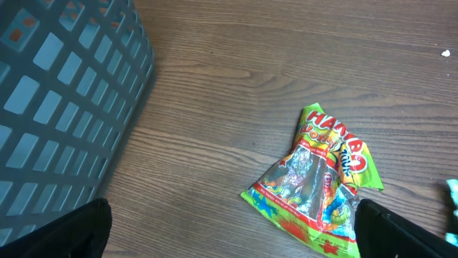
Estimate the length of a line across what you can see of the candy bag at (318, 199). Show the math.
True size ≈ 13.4 cm
Edge pixels: (293, 235), (361, 141)
Size in the image = √((361 − 293)² + (235 − 141)²) = 116 px
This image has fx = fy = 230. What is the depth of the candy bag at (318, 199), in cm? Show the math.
Depth = focal length × true size / size in the image = 230 × 13.4 / 116 = 26.6 cm
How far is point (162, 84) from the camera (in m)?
0.370
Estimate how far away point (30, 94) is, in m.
0.166
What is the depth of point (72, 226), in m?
0.068
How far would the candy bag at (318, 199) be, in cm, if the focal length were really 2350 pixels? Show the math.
Depth = focal length × true size / size in the image = 2350 × 13.4 / 116 = 271.5 cm
